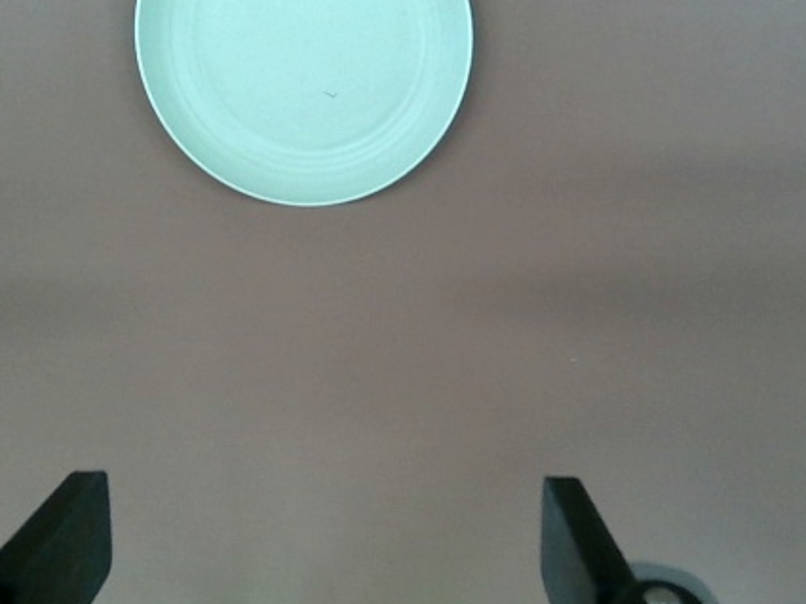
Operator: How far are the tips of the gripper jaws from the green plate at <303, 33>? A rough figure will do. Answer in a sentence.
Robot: The green plate at <303, 33> is located 16 inches from the end effector's fingertips.
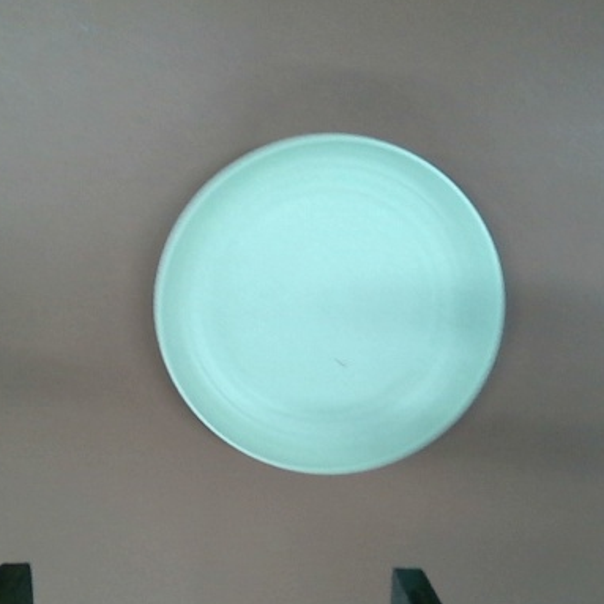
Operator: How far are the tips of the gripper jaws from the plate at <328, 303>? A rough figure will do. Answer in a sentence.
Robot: The plate at <328, 303> is located 11 inches from the end effector's fingertips.
